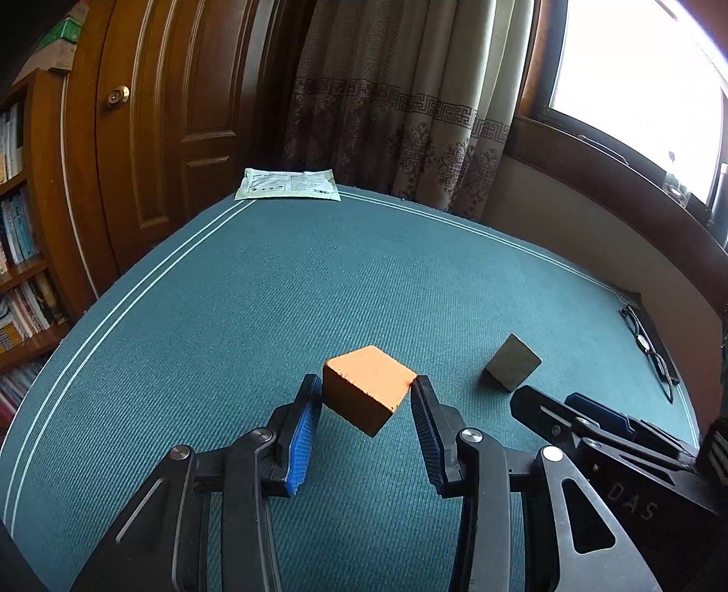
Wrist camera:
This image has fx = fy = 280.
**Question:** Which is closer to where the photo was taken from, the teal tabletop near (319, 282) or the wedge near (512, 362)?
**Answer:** Pretty sure it's the wedge.

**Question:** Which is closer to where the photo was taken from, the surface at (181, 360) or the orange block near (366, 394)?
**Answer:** Pretty sure it's the orange block near (366, 394).

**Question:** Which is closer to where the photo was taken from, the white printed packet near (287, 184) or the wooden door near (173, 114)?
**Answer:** Pretty sure it's the white printed packet.

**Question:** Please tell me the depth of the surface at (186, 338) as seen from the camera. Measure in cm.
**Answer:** Roughly 16.5 centimetres.

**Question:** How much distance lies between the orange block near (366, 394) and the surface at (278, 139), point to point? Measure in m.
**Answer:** It comes to 0.968 metres.

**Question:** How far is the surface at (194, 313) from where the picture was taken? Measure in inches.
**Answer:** Somewhere near 7.2 inches.

